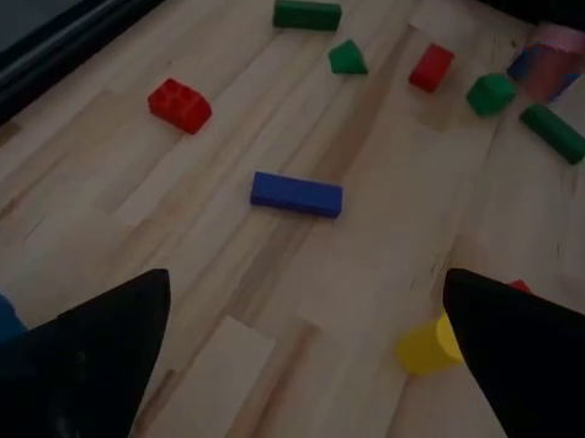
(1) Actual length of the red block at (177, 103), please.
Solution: 2.0 inches
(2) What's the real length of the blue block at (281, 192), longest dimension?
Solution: 2.9 inches
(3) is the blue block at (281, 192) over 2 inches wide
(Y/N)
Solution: N
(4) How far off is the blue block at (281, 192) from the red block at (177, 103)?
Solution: 4.9 inches
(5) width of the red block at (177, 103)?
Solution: 1.4 inches
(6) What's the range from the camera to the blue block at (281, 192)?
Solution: 12.9 inches
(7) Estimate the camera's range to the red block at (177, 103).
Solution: 13.9 inches
